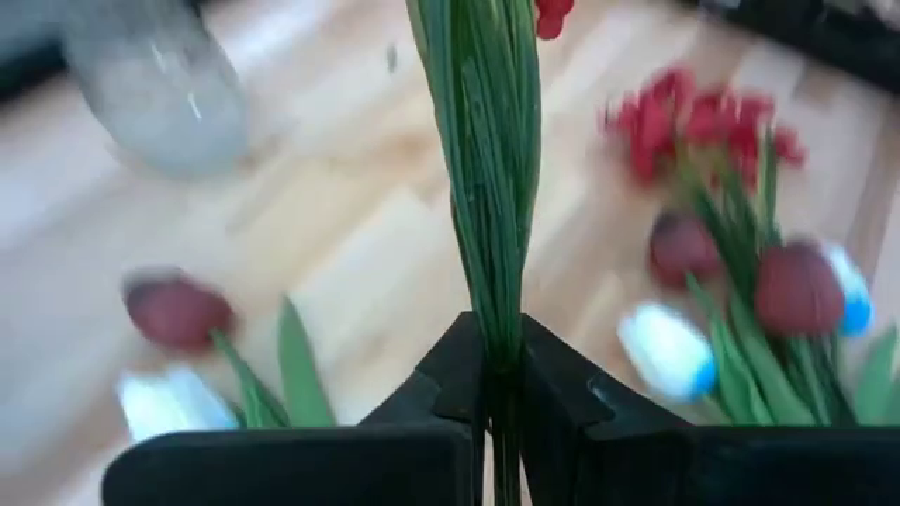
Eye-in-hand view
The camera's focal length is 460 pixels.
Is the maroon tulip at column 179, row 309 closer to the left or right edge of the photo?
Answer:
left
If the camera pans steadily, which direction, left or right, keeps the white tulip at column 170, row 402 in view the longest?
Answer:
left
